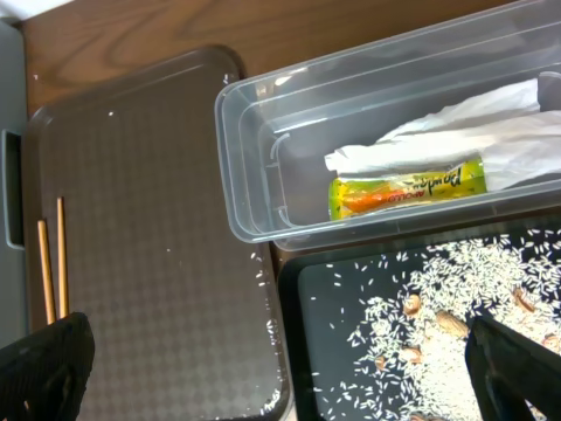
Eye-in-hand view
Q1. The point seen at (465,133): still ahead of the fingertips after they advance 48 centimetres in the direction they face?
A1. no

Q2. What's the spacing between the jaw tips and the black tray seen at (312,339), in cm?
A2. 28.6 centimetres

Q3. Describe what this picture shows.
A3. A clear plastic container holding a colourful packet and crumpled white material sits on a wooden surface beside dark trays, one scattered with white grains and small brown pieces, with black gripper fingers at the edges.

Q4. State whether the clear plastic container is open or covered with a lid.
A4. The clear plastic container is open, with no lid on it.

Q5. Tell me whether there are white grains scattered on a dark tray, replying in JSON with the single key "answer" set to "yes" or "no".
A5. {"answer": "yes"}

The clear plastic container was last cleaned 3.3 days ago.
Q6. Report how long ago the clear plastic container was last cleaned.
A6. The clear plastic container was last cleaned 3.3 days ago.

